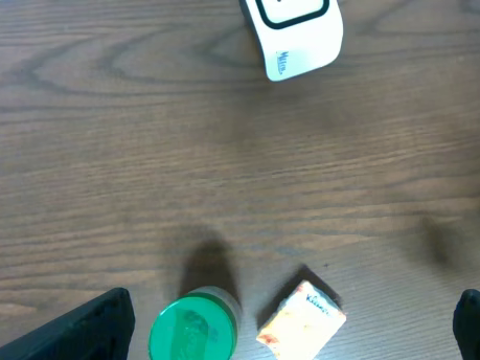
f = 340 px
Q: How far does the camera sit from the green-lidded jar? Measure in mm. Leave out the unit.
A: 259
Q: Which way should the end effector shift to line up with the green-lidded jar, left or right?
A: left
Q: wrist view, fingers at the green-lidded jar, up or down?
A: down
